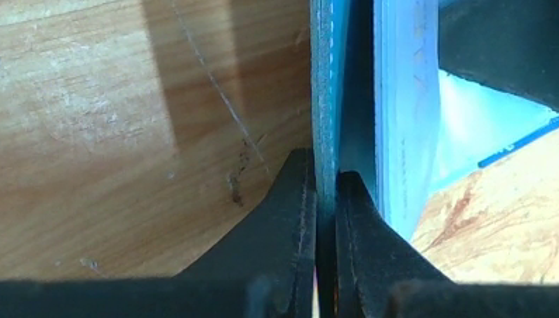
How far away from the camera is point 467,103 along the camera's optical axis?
0.181 metres

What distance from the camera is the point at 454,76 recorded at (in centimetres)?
17.4

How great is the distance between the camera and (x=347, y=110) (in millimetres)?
113

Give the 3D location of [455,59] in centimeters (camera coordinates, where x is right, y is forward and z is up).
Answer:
(4.9, 16.3, 2.7)

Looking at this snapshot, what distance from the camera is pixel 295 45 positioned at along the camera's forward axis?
14.5cm

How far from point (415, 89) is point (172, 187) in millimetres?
56

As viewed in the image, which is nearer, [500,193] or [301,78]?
[301,78]

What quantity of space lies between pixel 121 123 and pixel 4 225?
28 mm

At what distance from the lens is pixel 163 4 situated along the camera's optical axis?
124 mm

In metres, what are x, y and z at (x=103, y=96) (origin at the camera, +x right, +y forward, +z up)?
(-0.034, 0.121, 0.012)

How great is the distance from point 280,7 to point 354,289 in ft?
0.271

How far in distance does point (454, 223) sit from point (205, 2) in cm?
11.1

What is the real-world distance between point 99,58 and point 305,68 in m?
0.051

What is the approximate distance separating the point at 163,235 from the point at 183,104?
0.093 feet

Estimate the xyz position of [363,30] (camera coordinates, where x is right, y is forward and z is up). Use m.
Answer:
(0.015, 0.107, 0.023)

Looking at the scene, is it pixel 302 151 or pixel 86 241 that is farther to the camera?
pixel 302 151

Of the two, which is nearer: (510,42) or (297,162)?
(297,162)

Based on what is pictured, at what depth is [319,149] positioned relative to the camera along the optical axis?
0.108m

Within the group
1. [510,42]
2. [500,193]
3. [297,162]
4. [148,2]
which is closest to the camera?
[148,2]

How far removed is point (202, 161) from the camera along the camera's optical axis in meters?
0.136

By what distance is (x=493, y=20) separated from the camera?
0.162m

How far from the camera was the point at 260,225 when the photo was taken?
0.343ft

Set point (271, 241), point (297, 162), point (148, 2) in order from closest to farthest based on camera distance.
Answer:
point (271, 241), point (148, 2), point (297, 162)
